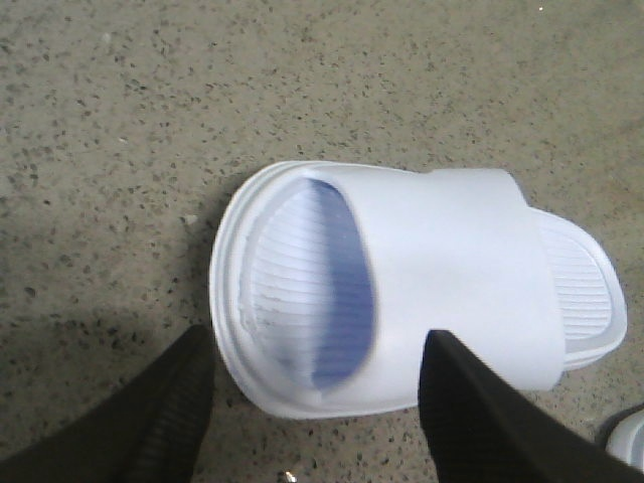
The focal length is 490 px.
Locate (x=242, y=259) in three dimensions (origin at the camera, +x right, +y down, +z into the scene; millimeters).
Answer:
(-24, 11, 150)

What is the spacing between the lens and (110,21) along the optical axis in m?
0.19

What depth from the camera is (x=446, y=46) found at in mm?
316

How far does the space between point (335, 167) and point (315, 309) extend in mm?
54

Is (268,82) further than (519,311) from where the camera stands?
Yes

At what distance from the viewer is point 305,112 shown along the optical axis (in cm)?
23.1

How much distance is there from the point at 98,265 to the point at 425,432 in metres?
0.11

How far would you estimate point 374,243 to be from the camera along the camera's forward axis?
6.49 inches

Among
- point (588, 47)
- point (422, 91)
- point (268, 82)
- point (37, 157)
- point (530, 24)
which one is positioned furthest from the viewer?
point (588, 47)

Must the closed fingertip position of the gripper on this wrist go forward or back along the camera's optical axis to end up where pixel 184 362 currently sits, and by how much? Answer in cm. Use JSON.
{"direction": "back", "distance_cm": 2.5}

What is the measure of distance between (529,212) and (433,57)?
14.4cm

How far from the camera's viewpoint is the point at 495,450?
0.247 feet

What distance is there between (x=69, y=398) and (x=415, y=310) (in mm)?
106

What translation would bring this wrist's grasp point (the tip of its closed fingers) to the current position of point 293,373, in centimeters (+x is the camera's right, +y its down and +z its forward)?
(-0.9, 1.3, 3.5)

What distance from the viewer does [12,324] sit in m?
0.14

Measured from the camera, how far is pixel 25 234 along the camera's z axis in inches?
5.95

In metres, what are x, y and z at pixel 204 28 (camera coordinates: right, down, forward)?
(-0.051, -0.083, 0.215)

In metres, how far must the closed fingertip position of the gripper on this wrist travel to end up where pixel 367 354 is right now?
0.04

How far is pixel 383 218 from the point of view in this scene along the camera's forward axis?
169mm

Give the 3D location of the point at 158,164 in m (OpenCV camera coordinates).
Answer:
(-0.060, -0.021, 0.182)

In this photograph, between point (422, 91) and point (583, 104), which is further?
point (583, 104)

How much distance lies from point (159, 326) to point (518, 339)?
0.12 metres

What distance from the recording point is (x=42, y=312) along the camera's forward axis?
147mm

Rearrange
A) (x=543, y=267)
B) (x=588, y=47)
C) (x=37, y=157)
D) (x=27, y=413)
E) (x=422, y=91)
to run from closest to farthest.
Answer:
1. (x=27, y=413)
2. (x=37, y=157)
3. (x=543, y=267)
4. (x=422, y=91)
5. (x=588, y=47)

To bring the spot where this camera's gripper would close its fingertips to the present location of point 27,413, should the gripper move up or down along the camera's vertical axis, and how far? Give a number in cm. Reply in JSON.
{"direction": "down", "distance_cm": 1.9}

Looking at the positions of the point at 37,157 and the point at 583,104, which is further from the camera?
the point at 583,104

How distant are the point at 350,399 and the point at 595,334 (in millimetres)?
161
